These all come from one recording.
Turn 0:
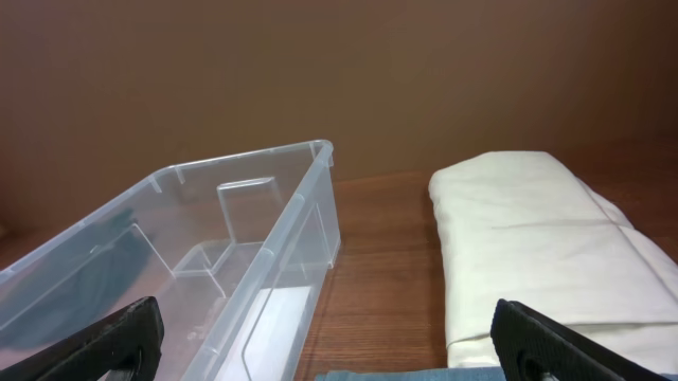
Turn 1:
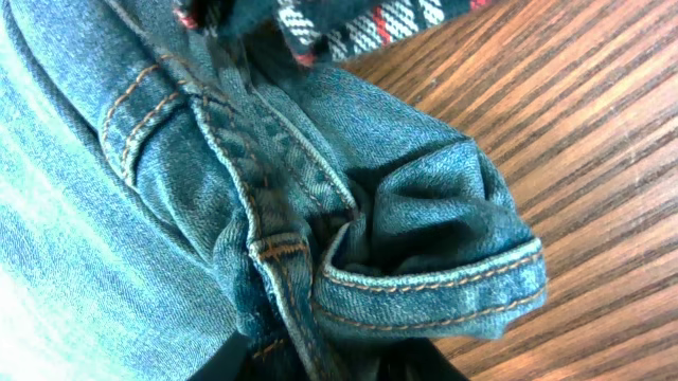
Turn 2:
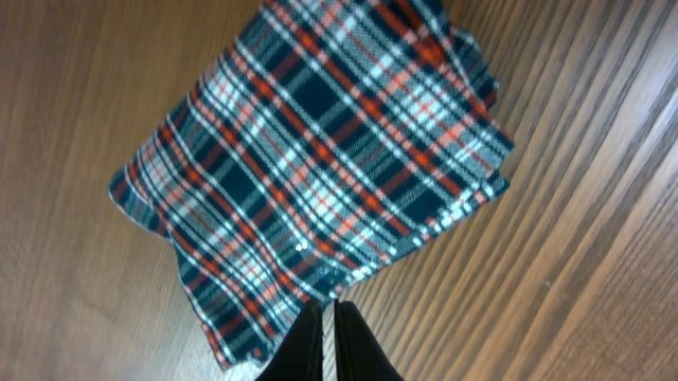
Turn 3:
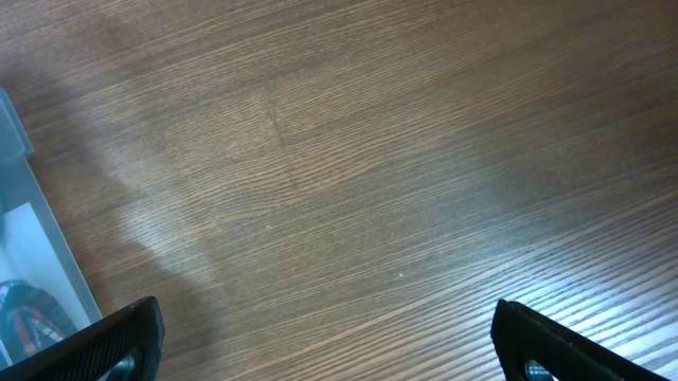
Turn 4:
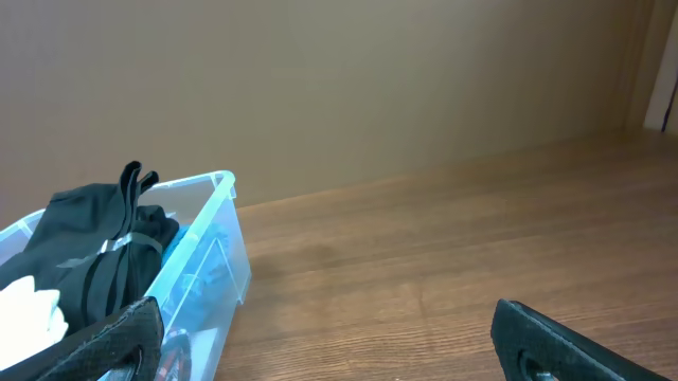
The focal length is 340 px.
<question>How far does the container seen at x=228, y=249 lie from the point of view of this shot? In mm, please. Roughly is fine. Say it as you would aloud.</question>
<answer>Three hundred seventy-nine millimetres.</answer>
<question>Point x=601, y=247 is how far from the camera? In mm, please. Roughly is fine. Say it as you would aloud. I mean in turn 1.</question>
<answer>Eighty-six millimetres.</answer>
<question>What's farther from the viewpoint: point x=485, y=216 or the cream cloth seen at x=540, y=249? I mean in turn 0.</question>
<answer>Point x=485, y=216.</answer>
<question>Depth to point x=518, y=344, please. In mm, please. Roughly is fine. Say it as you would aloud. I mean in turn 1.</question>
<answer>Ninety-nine millimetres.</answer>
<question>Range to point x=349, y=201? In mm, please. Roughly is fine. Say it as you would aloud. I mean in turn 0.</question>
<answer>Five hundred sixty-two millimetres.</answer>
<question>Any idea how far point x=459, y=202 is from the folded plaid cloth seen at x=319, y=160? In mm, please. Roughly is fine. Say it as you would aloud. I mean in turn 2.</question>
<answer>Seventy-nine millimetres.</answer>
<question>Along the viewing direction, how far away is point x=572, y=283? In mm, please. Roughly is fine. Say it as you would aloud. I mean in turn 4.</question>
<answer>Three hundred twenty-eight millimetres.</answer>
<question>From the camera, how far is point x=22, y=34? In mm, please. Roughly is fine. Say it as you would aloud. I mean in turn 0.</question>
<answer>Five hundred ninety-four millimetres.</answer>
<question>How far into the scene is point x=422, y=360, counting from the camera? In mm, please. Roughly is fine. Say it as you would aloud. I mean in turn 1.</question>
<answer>Sixty-one millimetres.</answer>
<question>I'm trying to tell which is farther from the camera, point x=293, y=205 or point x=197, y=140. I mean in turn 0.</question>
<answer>Point x=197, y=140.</answer>
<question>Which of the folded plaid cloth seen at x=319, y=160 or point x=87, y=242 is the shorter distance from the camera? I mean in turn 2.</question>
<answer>The folded plaid cloth seen at x=319, y=160.</answer>
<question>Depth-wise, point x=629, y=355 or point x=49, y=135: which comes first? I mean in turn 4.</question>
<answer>Point x=629, y=355.</answer>
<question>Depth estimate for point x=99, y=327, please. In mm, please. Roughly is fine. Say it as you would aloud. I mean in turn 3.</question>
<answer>Seventy-two millimetres.</answer>
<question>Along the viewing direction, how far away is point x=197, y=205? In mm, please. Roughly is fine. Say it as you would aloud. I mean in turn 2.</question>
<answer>Two hundred twenty-one millimetres.</answer>
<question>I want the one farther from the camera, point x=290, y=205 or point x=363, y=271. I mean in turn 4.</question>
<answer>Point x=290, y=205.</answer>
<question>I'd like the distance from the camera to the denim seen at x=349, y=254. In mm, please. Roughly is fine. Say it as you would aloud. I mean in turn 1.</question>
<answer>Eighty-four millimetres.</answer>
